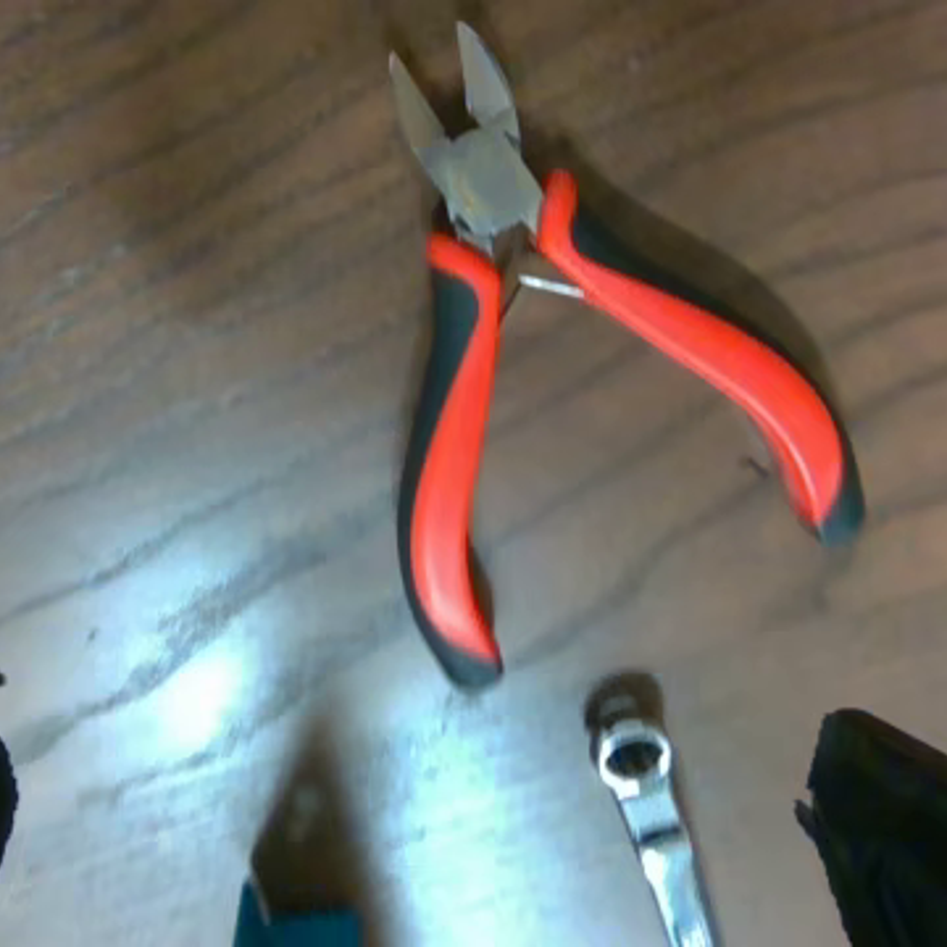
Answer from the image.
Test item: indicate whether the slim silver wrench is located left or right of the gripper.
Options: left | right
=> right
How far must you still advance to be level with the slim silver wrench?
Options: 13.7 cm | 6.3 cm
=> 6.3 cm
